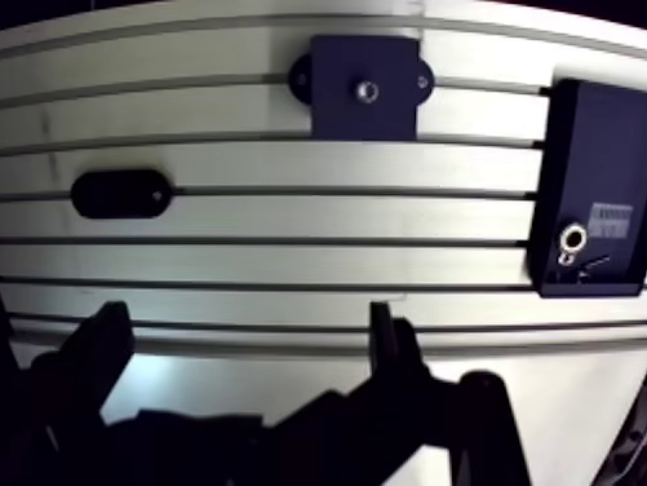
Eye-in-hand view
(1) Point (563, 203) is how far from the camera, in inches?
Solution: 16.9 in
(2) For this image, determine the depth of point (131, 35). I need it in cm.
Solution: 38.3 cm
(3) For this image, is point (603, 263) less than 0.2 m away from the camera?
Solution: no
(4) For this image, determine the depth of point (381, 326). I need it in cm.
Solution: 14.4 cm
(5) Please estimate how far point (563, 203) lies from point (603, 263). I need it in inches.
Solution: 3.5 in
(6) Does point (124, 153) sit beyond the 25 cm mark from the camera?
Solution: yes
